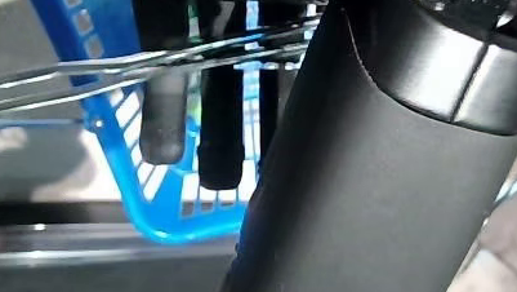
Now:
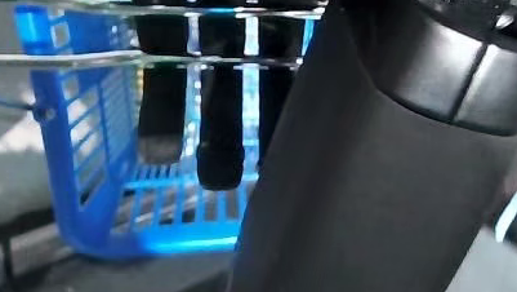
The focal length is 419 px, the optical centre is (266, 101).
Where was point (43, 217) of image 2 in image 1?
out of view
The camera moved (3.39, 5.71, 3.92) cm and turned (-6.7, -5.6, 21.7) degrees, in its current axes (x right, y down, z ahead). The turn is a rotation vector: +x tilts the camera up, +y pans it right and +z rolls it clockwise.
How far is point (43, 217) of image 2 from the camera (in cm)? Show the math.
Match in image 1: out of view, so can't triangulate
Depth ≈ 69.4 cm
